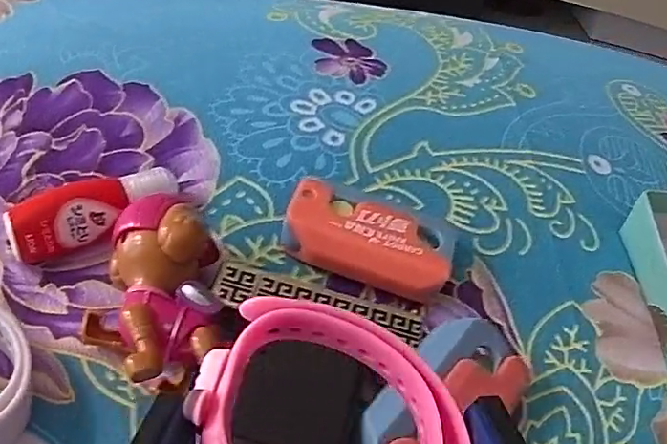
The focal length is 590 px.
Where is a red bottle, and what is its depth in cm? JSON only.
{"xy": [70, 218], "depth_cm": 21.9}
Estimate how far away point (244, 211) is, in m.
0.256
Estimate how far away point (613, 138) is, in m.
0.326
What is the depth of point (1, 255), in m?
0.222
